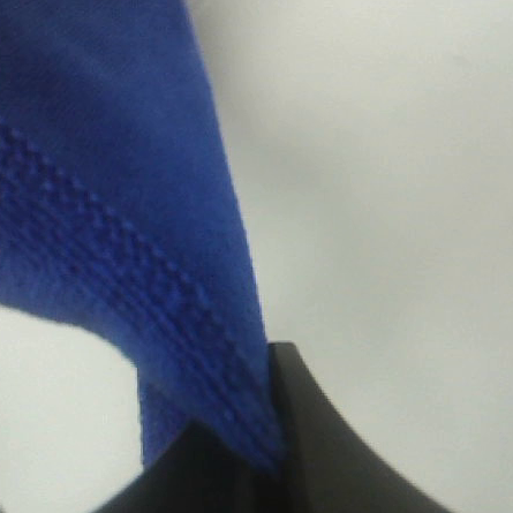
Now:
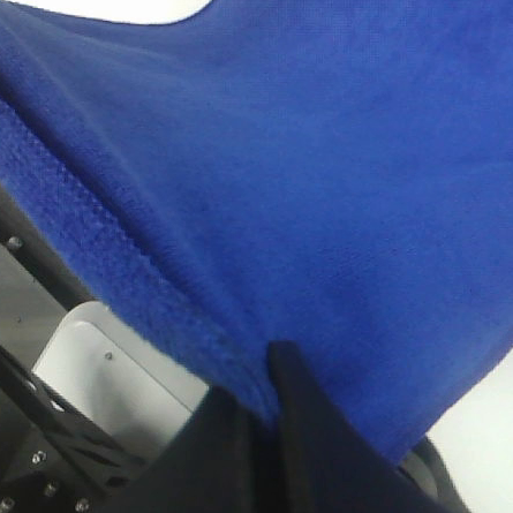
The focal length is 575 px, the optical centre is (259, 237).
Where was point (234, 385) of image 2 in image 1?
on the gripper
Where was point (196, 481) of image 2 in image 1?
on the gripper
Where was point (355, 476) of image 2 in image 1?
on the gripper
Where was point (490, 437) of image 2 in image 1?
out of view
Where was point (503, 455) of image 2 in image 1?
out of view
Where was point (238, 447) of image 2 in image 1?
on the gripper
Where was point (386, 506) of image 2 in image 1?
on the gripper
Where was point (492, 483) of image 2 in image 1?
out of view
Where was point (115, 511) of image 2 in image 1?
on the gripper
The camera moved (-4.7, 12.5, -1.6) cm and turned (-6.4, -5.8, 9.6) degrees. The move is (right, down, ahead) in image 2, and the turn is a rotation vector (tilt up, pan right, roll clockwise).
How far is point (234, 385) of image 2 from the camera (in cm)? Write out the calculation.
Same point in image 1: it moves with the camera, so can't triangulate
Estimated depth ≈ 9.7 cm
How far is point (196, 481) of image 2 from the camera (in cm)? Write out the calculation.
Same point in image 1: it moves with the camera, so can't triangulate
Estimated depth ≈ 7.1 cm
